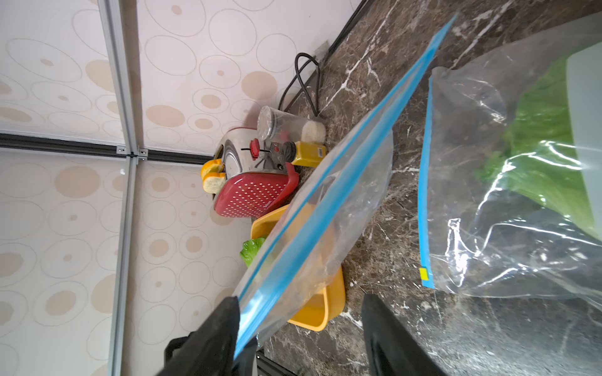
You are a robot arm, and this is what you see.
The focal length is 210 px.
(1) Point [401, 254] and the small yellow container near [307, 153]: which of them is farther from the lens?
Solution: It's the small yellow container near [307, 153].
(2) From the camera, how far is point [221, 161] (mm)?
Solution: Roughly 579 mm.
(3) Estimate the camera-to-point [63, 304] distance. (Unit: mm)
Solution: The depth is 583 mm.
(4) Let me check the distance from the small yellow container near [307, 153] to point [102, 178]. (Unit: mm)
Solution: Close to 737 mm.
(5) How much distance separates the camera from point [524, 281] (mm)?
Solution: About 205 mm from the camera.
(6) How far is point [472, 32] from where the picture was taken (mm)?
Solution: Roughly 282 mm from the viewpoint.
